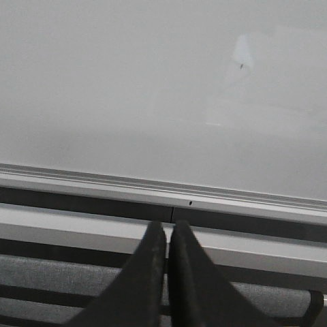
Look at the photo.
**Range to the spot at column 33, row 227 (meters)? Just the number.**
0.284

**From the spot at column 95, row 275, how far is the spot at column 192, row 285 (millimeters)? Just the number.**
242

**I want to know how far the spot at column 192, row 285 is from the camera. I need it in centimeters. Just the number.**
7.6

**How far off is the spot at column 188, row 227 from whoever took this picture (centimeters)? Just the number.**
10.5

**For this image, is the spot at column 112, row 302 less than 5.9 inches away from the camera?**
Yes

